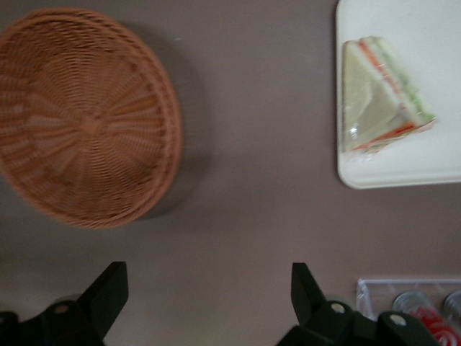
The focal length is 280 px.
What move in the gripper's own frame would carry the fingertips to the tray @ [432, 145] (inches)? right by 11.5 in, then up by 2.3 in, then forward by 9.2 in
